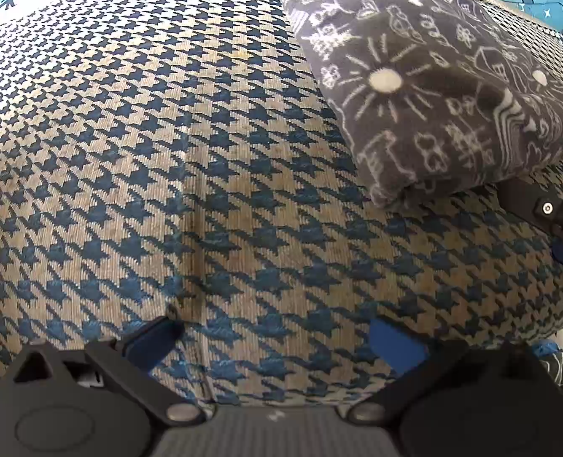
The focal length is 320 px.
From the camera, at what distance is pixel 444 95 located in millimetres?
135

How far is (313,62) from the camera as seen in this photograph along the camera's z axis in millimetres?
175

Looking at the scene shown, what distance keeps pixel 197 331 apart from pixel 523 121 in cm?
21.8

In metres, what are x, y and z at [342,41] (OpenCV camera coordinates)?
(0.035, -0.107, 0.153)

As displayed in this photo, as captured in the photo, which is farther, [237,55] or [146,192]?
[237,55]

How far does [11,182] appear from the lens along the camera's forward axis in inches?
6.33

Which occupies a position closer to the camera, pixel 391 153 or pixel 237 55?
pixel 391 153

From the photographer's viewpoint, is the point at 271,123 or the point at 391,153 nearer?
the point at 391,153

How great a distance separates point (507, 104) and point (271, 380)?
7.72 inches

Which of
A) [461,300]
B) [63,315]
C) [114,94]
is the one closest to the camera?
[63,315]

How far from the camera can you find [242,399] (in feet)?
0.432

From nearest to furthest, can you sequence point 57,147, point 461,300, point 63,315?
point 63,315, point 461,300, point 57,147

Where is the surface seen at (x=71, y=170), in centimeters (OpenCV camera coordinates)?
(-13.5, -3.9, 16.8)

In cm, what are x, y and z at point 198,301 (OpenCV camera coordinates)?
(-4.0, 3.5, 14.3)

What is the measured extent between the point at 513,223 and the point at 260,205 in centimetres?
17.2

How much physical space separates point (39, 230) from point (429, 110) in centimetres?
22.6

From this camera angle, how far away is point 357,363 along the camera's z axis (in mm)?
140

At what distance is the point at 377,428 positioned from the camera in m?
0.053

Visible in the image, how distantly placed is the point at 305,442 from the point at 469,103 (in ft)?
0.551

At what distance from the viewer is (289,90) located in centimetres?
20.6

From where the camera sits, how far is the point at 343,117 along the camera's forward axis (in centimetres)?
15.8

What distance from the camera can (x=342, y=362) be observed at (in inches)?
5.50
